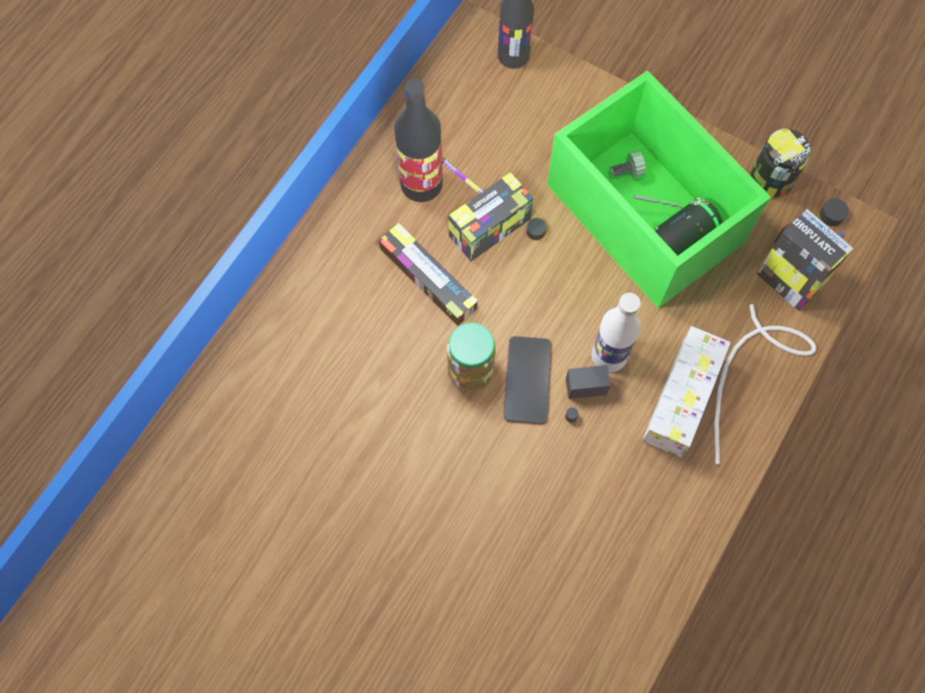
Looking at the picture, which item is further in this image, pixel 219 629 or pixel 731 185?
pixel 731 185

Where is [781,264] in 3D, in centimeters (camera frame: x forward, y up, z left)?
(176.8, 13.5, -52.5)

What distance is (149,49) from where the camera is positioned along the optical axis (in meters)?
2.816

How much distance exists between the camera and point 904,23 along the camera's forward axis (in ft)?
9.344

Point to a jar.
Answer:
[781, 162]

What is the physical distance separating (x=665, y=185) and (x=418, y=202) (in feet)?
1.442

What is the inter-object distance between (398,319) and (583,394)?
338mm

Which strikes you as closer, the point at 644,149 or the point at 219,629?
the point at 219,629

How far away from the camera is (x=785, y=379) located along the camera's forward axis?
5.855ft

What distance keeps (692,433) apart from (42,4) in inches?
85.45

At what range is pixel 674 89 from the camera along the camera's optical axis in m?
2.776

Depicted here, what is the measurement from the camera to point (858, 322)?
100.54 inches

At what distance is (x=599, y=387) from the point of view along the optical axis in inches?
68.19

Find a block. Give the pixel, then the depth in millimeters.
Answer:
(587, 381), 1730 millimeters

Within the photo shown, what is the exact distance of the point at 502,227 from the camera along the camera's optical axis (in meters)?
1.824

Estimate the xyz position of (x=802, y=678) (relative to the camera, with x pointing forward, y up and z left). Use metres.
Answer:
(2.273, -0.705, -0.721)

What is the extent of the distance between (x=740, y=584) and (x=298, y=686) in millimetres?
1120

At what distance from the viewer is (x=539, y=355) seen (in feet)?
5.874
